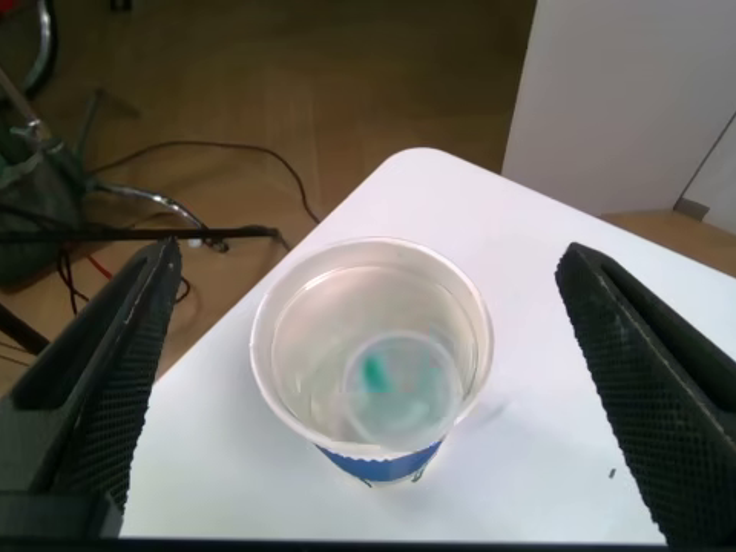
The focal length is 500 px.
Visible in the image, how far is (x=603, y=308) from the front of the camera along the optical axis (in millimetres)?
107

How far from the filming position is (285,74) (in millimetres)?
1677

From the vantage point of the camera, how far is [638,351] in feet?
0.312

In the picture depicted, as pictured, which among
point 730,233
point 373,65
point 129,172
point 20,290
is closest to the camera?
point 730,233

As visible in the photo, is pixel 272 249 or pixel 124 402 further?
pixel 272 249

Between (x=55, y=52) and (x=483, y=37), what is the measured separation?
1.615m

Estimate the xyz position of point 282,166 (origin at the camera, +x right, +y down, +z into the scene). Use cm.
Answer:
(-25.0, -32.0, 143.0)

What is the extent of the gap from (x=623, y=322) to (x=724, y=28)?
0.976 m

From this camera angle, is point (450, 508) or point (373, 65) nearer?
point (450, 508)

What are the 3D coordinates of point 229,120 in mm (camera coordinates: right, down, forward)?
(-451, -506, 1572)

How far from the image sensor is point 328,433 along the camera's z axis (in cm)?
14.9

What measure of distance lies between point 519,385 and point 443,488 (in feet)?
0.198

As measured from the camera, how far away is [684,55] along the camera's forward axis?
0.863 meters

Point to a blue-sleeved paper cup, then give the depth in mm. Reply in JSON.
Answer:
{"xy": [368, 361], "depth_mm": 171}

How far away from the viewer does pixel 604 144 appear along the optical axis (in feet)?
3.320

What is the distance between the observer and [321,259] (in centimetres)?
17.9

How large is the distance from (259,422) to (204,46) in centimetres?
192.5

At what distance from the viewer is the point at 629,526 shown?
0.209 metres
